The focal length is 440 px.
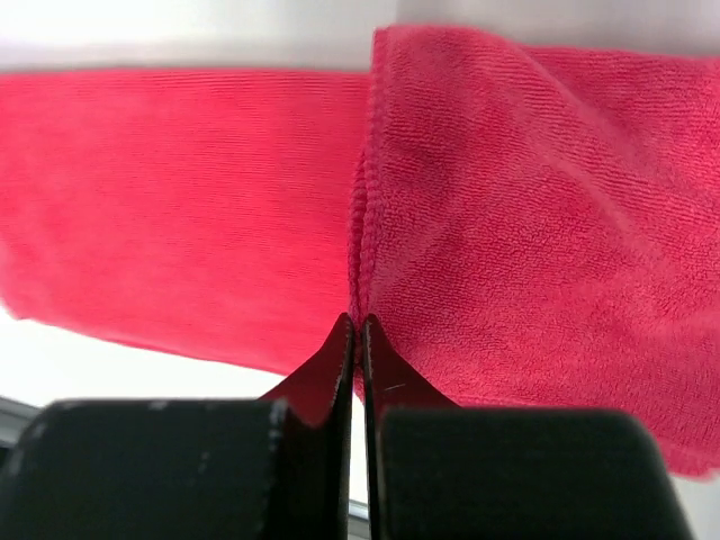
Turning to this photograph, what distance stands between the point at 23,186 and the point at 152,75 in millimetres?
107

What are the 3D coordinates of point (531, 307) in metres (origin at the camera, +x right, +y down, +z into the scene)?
(0.066, 0.015, 0.173)

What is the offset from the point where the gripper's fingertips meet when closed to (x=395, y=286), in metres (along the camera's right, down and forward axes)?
(0.014, -0.010, 0.024)

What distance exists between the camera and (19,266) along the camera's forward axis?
0.260 metres

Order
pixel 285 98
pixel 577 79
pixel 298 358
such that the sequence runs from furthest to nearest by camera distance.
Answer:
pixel 298 358, pixel 285 98, pixel 577 79

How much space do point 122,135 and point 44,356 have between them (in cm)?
18.3

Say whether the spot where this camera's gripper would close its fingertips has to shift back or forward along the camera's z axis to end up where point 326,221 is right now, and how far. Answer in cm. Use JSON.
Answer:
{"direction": "forward", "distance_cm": 4.5}

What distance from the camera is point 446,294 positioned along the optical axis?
6.90 inches

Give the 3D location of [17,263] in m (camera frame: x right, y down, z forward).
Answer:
(-0.205, -0.003, 0.260)

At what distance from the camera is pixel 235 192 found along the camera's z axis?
205mm

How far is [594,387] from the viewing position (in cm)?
18.0

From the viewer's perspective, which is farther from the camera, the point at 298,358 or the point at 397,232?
the point at 298,358

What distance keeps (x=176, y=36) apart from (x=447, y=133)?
0.433ft

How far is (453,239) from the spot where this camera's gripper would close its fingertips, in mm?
51

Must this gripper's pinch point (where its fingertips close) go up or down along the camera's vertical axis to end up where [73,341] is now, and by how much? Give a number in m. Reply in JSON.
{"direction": "down", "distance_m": 0.031}

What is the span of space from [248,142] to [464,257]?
0.107 meters

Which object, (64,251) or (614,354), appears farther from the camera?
(64,251)

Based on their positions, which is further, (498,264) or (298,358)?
(298,358)

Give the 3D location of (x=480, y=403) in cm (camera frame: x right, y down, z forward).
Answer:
(5.1, 5.8, 19.2)

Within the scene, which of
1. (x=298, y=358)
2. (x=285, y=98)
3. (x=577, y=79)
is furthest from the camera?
(x=298, y=358)

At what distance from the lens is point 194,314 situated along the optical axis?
23.2 centimetres

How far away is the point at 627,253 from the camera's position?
159 mm

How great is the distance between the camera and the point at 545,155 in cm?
15.6

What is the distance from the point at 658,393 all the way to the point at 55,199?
0.303 m

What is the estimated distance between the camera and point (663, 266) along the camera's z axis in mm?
157

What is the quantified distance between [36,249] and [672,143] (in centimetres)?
31.0

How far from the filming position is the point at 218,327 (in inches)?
9.12
